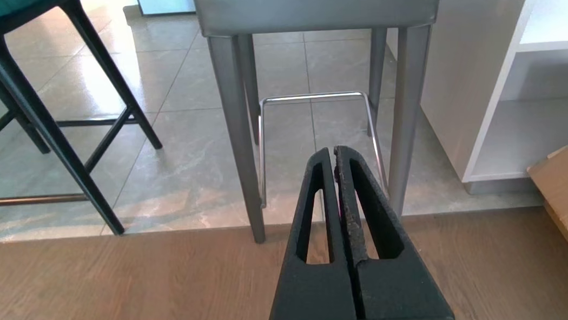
At what distance from the camera does the spot at pixel <366, 59> appear?
1. 135 inches 2. 64 inches
2. 64 inches

At what distance from the camera does the spot at pixel <12, 293> appear?
1. 24 inches 2. 50 inches 3. 71 inches 4. 34 inches
4. 34 inches

At what distance from the camera does the spot at pixel <460, 164> appear?
1. 21 inches 2. 34 inches
2. 34 inches

At what distance from the camera does the spot at pixel <467, 231> appear?
1. 34 inches 2. 65 inches
1. 34 inches

